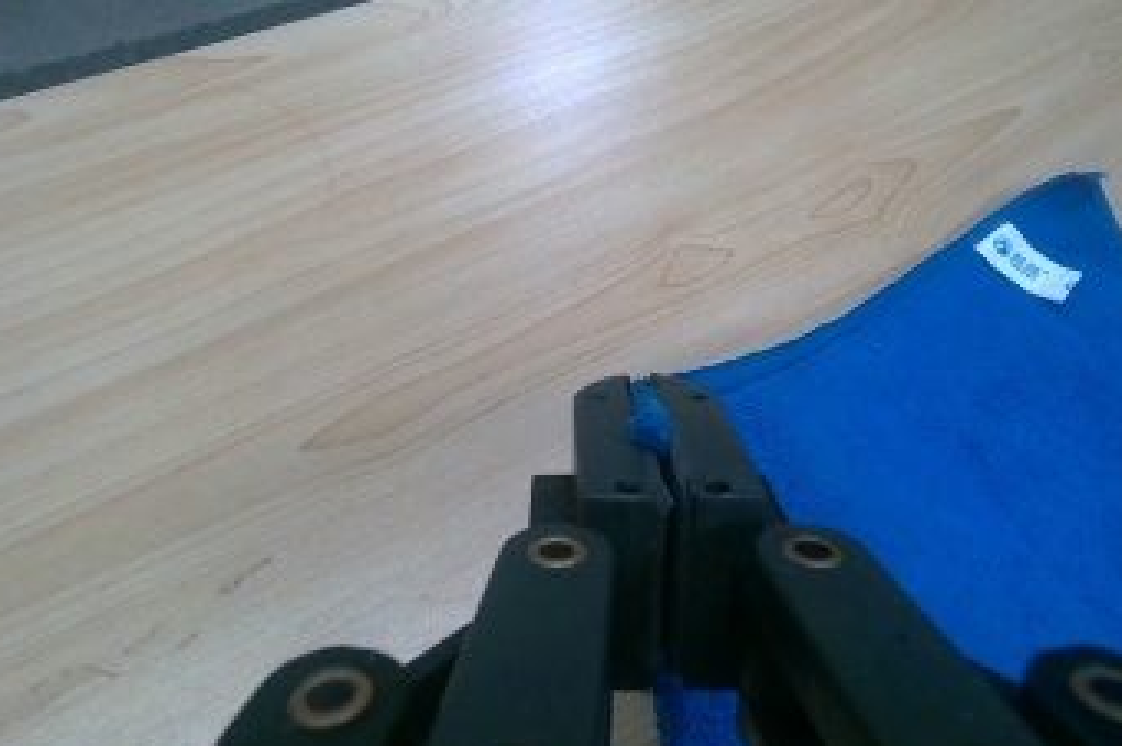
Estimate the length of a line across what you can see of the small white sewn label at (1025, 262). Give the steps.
True span: about 3.3 cm
Edges: (989, 237), (1067, 292)
Span in the image = sqrt((1067 - 989)^2 + (292 - 237)^2) = 95 px
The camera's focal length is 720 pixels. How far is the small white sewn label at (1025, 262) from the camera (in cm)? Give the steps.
Distance from the camera = focal length * true span / span in the image = 720 * 3.3 / 95 = 25.0 cm
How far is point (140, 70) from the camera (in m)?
0.270
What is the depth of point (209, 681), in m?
0.168
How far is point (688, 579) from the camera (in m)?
0.080
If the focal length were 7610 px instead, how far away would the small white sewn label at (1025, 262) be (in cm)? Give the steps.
Distance from the camera = focal length * true span / span in the image = 7610 * 3.3 / 95 = 264.3 cm
